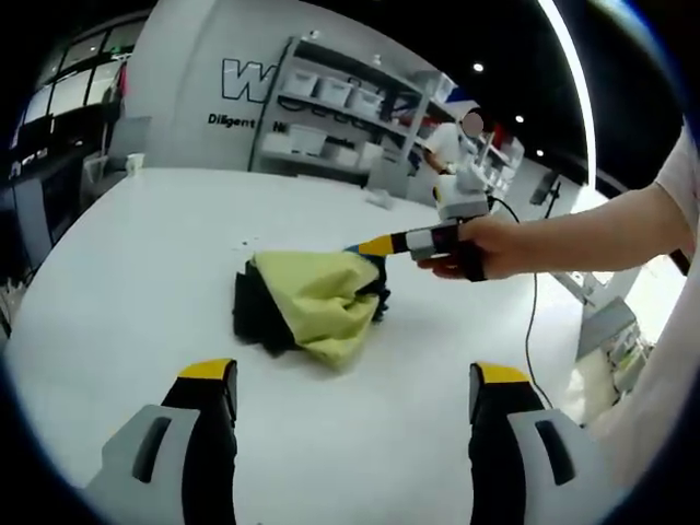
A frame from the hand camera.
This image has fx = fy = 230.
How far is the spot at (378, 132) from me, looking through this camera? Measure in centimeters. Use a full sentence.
In this image, the depth of the spot at (378, 132) is roughly 267.9 cm.
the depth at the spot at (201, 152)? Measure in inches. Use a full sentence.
From the viewpoint of this photo, the spot at (201, 152) is 73.2 in away.
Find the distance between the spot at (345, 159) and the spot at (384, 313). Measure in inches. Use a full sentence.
The real-world distance between the spot at (345, 159) and the spot at (384, 313) is approximately 86.8 in.
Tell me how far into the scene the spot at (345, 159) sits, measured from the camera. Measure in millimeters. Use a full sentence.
Relative to the camera, the spot at (345, 159) sits at a depth of 2252 mm.
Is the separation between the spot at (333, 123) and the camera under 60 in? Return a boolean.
false
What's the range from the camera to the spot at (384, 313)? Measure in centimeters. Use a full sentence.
The estimated depth of the spot at (384, 313) from the camera is 38.0 cm.
